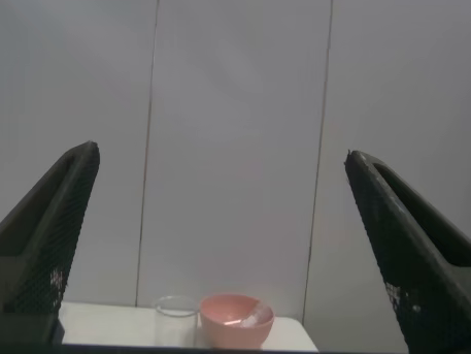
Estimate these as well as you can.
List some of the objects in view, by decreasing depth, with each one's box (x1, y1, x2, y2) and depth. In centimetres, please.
- pink bowl: [200, 294, 274, 349]; 71.2 cm
- clear glass cup: [154, 296, 198, 348]; 65.0 cm

